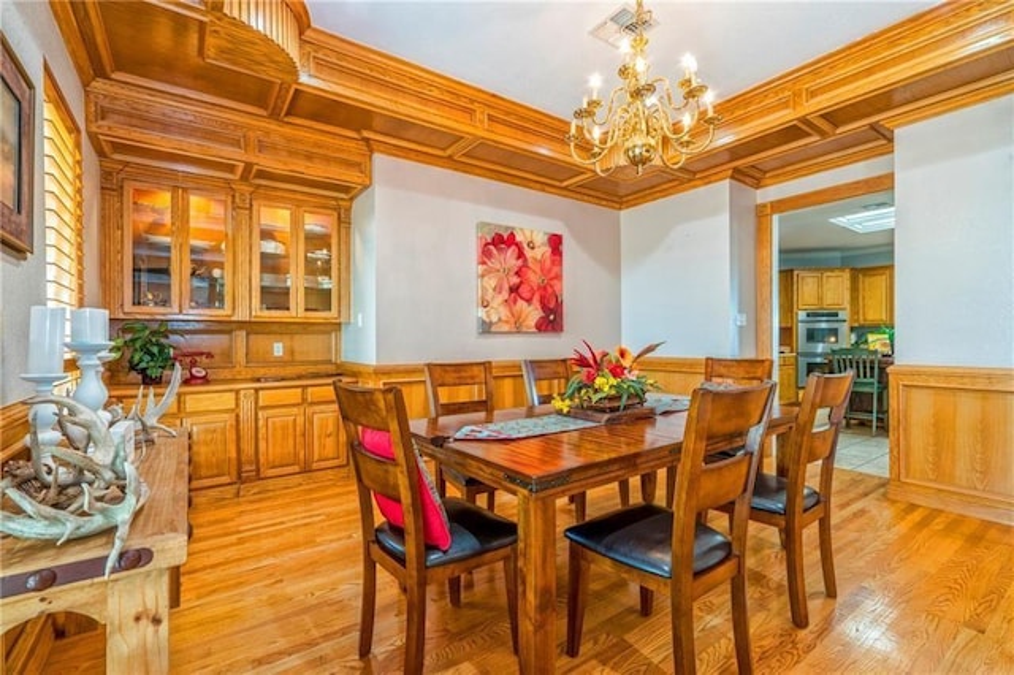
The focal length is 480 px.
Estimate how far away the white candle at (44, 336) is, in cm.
145.7
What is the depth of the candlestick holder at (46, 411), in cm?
138.3
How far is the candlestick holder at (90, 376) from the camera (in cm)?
150.0
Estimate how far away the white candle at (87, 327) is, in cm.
149.4
